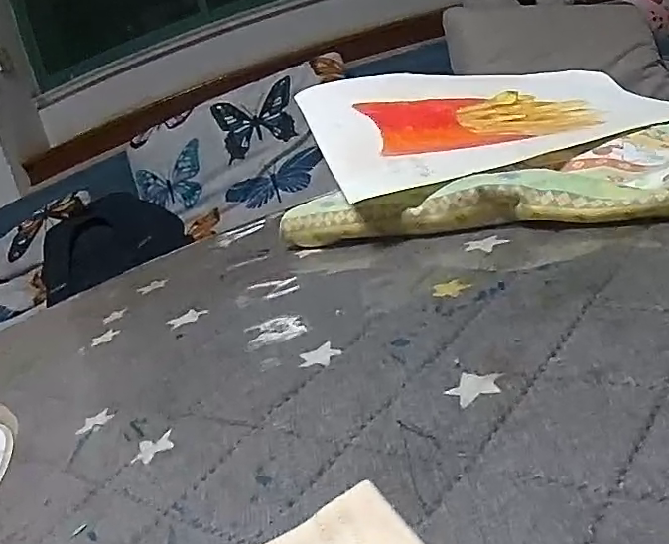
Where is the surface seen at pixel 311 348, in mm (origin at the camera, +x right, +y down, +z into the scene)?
(-11, 37, 358)

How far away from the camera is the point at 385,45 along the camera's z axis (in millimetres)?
2237

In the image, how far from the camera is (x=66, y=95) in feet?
8.231

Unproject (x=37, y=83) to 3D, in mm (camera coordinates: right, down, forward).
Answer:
(-1143, -751, 2613)

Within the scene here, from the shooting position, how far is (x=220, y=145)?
74.26 inches

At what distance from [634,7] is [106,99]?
1748mm

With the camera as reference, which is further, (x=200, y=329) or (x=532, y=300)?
(x=200, y=329)

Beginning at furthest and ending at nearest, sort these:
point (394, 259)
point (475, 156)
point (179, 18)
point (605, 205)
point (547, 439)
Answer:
point (179, 18) > point (475, 156) > point (394, 259) > point (605, 205) > point (547, 439)

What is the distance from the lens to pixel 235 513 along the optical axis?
0.808ft

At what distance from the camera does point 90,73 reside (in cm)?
252.6

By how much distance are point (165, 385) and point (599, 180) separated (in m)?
0.268

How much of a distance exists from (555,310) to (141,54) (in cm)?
248.3

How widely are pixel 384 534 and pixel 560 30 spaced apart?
77.94 inches

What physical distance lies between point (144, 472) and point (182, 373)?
0.304 ft

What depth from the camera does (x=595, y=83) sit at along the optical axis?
0.626 m

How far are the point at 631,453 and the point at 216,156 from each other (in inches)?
69.39

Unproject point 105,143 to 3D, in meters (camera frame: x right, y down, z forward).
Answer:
(-0.739, -0.431, 2.287)

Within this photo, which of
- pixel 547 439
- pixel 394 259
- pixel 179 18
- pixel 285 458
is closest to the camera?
pixel 547 439

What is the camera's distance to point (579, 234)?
385mm

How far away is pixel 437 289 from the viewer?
0.377 meters

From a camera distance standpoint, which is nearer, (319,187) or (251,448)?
(251,448)

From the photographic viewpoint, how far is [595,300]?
1.014 ft
